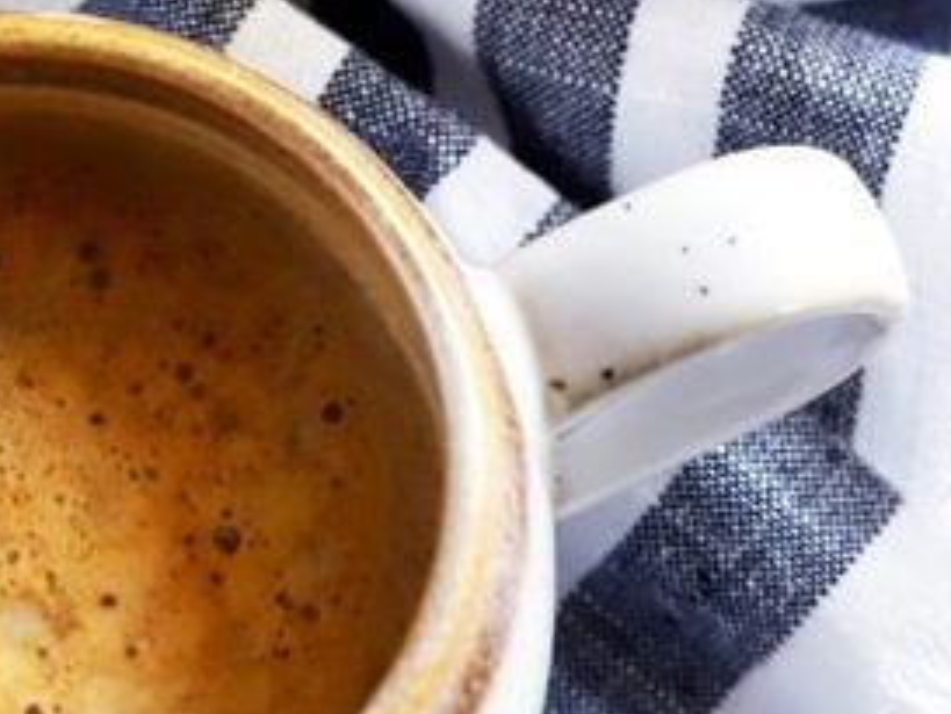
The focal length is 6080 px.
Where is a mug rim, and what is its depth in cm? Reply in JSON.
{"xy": [88, 67], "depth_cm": 53.6}
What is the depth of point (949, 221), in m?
0.572
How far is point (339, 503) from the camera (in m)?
0.535
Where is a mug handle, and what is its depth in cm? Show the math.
Location: (701, 311)
Endpoints: (545, 402), (876, 203)
Size in pixels = sqrt((876 - 545)^2 + (402 - 203)^2) = 386 px
True size ≈ 3.3 cm
Depth = focal length * true size / size in pixels = 6080 * 3.3 / 386 = 52.0 cm
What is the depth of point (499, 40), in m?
0.582
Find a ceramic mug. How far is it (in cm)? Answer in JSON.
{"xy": [193, 454], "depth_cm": 54.2}
